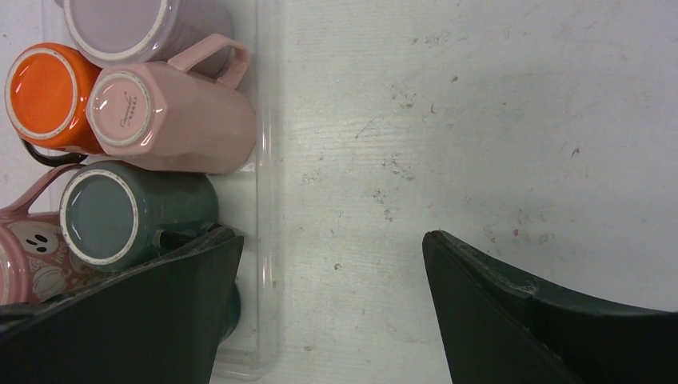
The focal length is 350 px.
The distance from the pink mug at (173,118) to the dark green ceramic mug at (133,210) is 7.8 cm.
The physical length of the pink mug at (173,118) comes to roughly 11.9 cm.
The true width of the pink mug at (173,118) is 7.8 cm.
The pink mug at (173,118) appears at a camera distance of 22.1 cm.
